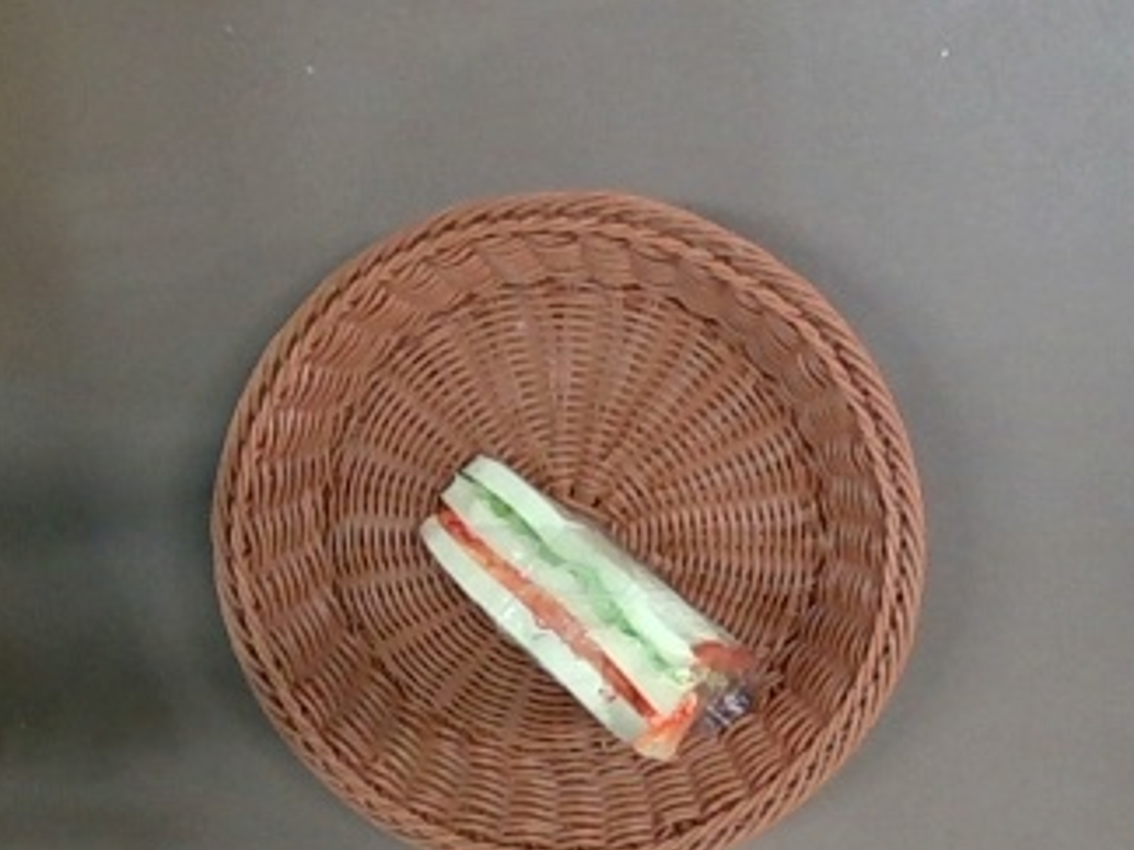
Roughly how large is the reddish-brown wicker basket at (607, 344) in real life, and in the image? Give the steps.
Real span ≈ 29.2 cm
Opposite edges: (256, 693), (879, 382)
Span in the image = √((879 − 256)² + (693 − 382)²) = 696 px
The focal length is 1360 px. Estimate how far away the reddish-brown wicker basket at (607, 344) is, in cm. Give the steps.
Distance = focal length × real span / span in the image = 1360 × 29.2 / 696 = 57.1 cm
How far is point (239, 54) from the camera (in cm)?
57.9
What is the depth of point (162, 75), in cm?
58.2
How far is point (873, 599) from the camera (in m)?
0.561
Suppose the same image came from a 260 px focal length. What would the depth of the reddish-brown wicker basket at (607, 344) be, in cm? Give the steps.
Distance = focal length × real span / span in the image = 260 × 29.2 / 696 = 10.9 cm
